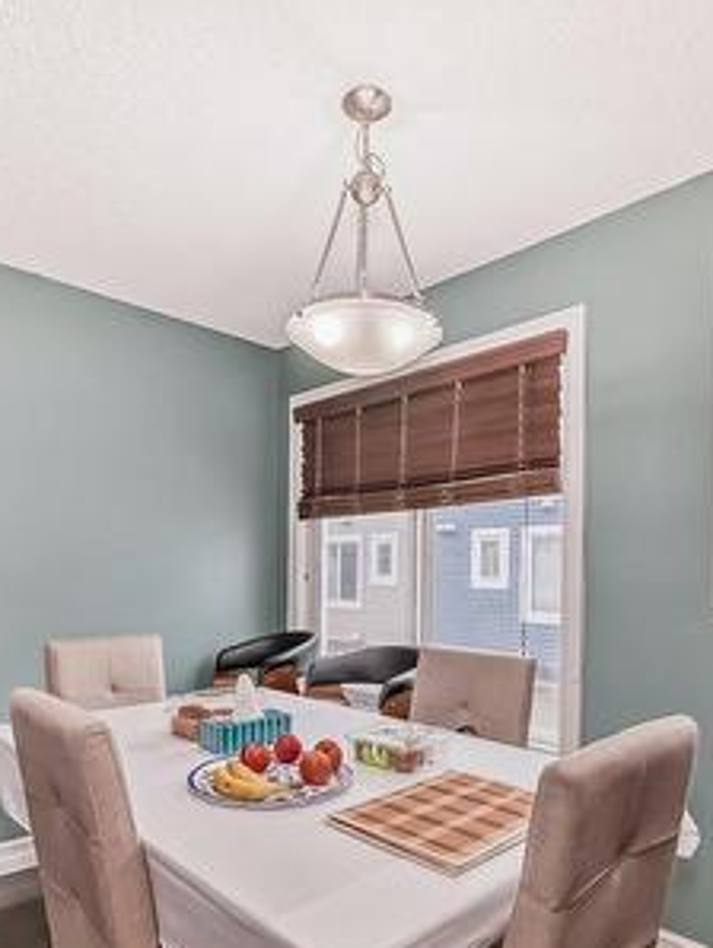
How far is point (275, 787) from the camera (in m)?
1.489
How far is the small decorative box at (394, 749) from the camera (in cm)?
170.9
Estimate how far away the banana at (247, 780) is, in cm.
147.1
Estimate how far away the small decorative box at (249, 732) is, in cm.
183.8
